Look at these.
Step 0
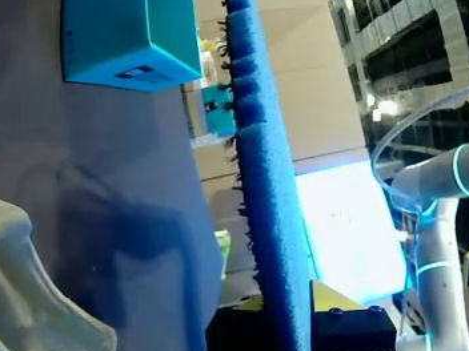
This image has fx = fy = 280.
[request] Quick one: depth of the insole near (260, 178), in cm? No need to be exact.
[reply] 6
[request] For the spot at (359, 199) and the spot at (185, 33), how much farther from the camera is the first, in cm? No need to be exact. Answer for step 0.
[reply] 130
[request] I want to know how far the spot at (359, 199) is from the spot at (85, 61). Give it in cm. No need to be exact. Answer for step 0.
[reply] 200
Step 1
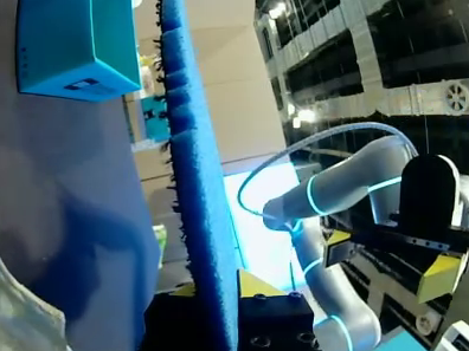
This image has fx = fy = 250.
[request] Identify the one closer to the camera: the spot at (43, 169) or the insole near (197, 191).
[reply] insole near (197, 191)
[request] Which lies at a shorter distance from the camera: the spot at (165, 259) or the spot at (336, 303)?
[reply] spot at (336, 303)
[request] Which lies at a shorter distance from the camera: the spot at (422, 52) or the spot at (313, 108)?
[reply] spot at (422, 52)
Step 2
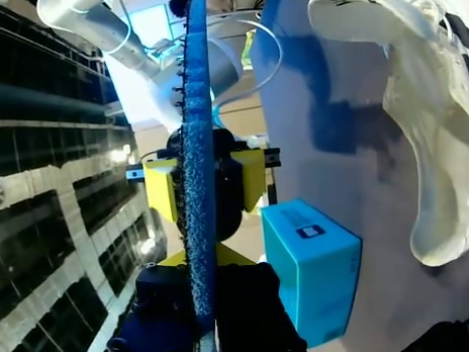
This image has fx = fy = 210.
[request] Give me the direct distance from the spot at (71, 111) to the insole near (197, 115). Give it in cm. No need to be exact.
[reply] 577
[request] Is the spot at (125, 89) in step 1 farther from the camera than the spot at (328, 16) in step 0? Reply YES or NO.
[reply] NO
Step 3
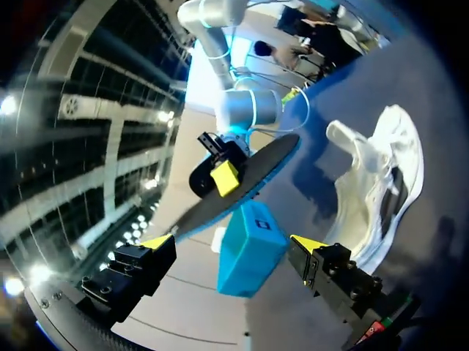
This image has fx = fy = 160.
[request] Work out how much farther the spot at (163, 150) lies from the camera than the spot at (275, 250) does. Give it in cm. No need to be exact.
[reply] 608
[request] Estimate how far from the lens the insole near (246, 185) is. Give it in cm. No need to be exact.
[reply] 14
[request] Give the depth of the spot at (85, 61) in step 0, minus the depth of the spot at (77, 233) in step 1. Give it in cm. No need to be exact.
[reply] -8
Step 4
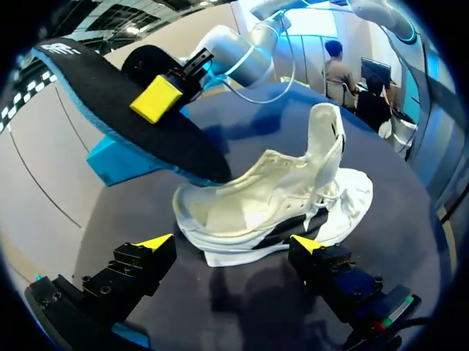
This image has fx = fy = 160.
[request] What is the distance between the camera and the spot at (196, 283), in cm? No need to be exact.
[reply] 19
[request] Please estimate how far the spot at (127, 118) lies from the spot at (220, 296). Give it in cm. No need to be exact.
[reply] 22
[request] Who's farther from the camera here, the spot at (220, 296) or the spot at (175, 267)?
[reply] spot at (175, 267)
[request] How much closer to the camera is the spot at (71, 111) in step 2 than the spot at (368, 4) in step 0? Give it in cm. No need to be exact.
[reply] 118
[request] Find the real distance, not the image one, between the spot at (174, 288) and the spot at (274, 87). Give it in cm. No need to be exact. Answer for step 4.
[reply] 96
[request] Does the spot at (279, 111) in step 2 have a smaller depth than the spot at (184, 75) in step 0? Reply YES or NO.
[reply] NO
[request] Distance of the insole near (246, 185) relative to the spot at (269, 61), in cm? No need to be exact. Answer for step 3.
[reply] 203
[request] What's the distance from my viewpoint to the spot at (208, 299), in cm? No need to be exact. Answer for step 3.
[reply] 157
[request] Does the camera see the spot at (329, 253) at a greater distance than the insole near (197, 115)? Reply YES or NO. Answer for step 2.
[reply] YES
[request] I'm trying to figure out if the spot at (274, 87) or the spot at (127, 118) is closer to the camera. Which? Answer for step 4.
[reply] spot at (127, 118)
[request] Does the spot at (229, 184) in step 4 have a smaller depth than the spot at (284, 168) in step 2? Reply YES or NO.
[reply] YES
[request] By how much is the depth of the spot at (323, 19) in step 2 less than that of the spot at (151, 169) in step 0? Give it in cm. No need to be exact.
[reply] 52
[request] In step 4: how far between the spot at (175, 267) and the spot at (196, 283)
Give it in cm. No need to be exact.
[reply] 5
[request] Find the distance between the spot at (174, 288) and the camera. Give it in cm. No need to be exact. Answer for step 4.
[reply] 18
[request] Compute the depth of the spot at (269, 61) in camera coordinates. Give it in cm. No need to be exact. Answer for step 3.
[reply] 147
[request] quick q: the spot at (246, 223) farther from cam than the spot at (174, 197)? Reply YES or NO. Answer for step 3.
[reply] NO
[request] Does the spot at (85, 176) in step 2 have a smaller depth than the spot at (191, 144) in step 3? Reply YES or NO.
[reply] NO
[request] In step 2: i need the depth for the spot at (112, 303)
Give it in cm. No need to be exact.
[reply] 428
